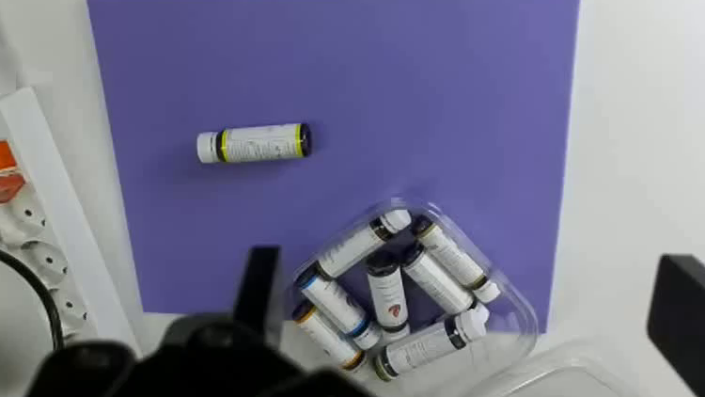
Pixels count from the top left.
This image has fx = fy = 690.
<question>Find the distance between the point at (211, 72) and the camera. A rough figure will do. Reply in plain English.</question>
<answer>From the lens, the point at (211, 72) is about 481 mm away.</answer>
<question>Give me the depth of the point at (68, 334). A rough figure will do. Reply in plain English.</question>
<answer>The picture puts the point at (68, 334) at a depth of 551 mm.</answer>
<question>Is there a flat purple mat in this image?</question>
<answer>Yep.</answer>
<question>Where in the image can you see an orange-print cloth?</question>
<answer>I can't tell, because I don't see any orange-print cloth.</answer>
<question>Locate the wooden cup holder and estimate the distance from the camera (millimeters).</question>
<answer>This photo doesn't show any wooden cup holder.</answer>
